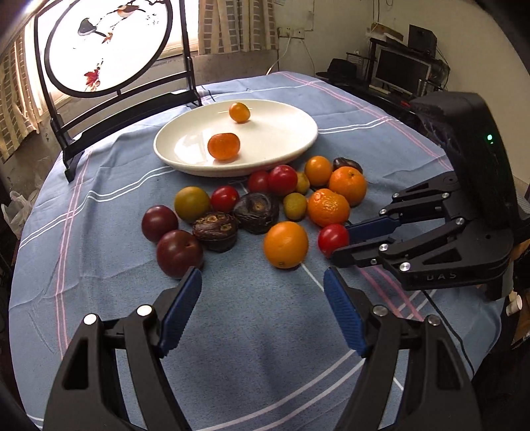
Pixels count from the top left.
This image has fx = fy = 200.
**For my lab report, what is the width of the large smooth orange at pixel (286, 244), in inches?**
1.5 inches

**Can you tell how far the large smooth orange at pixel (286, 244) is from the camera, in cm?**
15.9 centimetres

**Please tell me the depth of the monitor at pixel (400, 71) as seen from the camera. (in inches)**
35.5 inches

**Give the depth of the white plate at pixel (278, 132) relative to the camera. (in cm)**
32.6 centimetres

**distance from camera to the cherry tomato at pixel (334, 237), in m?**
0.164 metres

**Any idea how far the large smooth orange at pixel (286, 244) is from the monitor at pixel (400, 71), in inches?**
63.6 inches

